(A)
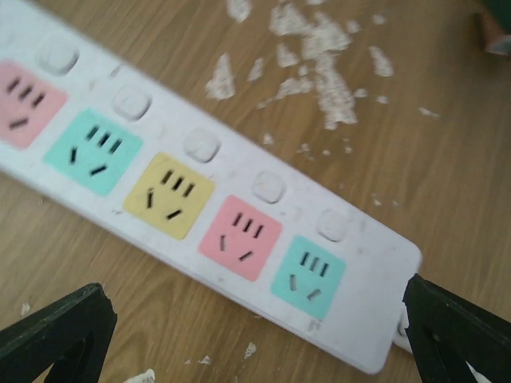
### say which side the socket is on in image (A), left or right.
Left

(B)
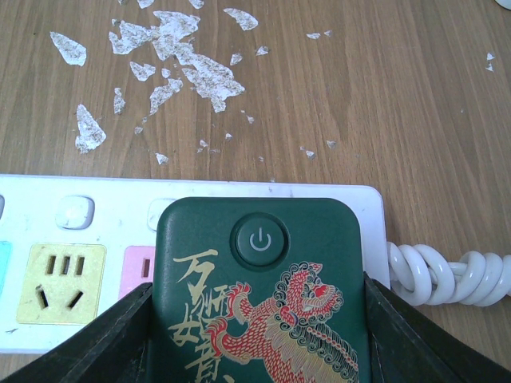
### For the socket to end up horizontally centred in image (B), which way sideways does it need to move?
Right

